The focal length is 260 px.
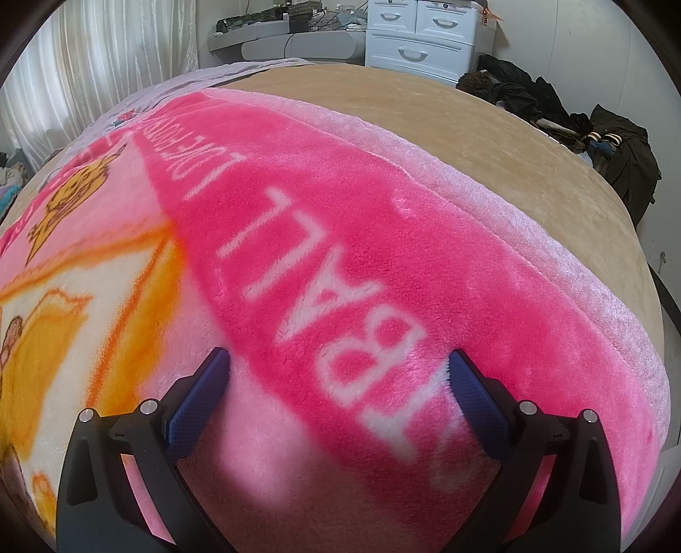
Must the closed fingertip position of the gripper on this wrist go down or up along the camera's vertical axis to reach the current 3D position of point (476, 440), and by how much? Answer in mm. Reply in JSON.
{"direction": "down", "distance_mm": 23}

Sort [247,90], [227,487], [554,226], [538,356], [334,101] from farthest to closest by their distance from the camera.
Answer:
[247,90] > [334,101] > [554,226] > [538,356] > [227,487]

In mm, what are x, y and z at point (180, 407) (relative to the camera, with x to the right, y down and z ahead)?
(-48, 39, 62)

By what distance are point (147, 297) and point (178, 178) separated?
10.8 cm

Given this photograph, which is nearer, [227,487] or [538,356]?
[227,487]

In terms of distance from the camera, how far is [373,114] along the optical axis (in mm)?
233

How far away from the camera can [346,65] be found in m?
0.446

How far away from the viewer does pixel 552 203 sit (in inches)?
6.36

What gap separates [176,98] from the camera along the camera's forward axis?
370 millimetres

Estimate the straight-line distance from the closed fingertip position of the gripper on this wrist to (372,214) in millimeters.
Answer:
72

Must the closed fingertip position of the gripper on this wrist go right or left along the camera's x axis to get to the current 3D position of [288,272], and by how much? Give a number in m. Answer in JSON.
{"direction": "left", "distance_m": 0.023}

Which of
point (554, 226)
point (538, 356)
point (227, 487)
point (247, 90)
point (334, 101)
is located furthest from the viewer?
point (247, 90)

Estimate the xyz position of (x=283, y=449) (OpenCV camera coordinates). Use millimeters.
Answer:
(-18, 57, 73)

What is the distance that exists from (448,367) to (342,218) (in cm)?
8.5

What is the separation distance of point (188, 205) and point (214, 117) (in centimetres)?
18.5

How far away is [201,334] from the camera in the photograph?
97mm

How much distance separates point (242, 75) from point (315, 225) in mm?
596

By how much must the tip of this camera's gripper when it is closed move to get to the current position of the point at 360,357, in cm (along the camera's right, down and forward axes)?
(0.7, -0.8, -3.7)

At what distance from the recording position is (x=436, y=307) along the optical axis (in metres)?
0.102

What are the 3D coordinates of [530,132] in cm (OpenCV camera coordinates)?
(28.8, -22.0, 26.3)

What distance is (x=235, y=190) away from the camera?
0.145m

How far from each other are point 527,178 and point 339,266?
208 millimetres

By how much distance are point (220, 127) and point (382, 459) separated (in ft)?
0.961

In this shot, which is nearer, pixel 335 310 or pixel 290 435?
pixel 290 435

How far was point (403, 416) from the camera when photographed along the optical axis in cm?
8.1

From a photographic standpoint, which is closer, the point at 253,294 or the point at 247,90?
the point at 253,294

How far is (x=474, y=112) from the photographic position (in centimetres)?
27.4
